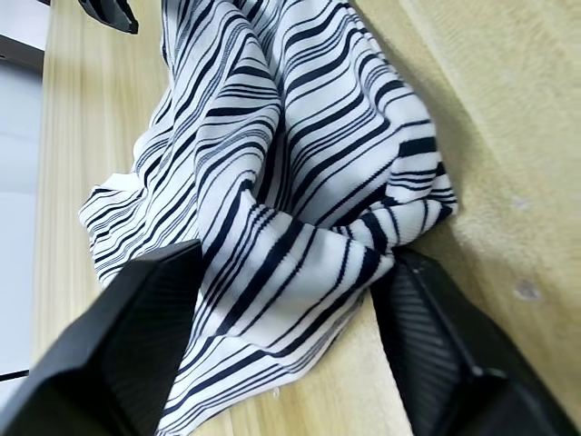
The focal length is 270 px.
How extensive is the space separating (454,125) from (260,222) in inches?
2.57

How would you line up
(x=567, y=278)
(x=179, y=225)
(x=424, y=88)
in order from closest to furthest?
(x=567, y=278) < (x=424, y=88) < (x=179, y=225)

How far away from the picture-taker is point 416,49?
0.307 ft

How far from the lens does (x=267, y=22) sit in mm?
135

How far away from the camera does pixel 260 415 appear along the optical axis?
128 mm

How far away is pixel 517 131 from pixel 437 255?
4.0 centimetres

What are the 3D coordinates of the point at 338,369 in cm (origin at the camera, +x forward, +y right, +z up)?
(10.2, 1.6, -5.0)

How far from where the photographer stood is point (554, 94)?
7.1cm

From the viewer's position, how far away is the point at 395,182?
81 mm

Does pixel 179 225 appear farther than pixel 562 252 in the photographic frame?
Yes

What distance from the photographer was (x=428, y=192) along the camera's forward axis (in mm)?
78

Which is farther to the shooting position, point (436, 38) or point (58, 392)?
point (436, 38)

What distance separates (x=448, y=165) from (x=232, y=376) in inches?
4.76

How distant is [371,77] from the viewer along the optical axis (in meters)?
0.09

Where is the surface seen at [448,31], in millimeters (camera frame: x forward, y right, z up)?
(88, 50, 65)

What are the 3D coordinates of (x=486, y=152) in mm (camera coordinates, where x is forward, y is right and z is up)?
(78, 54, 23)

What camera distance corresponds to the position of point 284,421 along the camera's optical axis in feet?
0.39

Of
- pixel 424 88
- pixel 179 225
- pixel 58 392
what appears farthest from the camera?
pixel 179 225

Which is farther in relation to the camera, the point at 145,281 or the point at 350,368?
the point at 350,368

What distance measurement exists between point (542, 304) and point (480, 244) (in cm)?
2.0

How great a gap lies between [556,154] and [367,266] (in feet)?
0.18

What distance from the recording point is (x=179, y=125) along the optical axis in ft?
0.57

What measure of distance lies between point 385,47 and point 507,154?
0.191ft
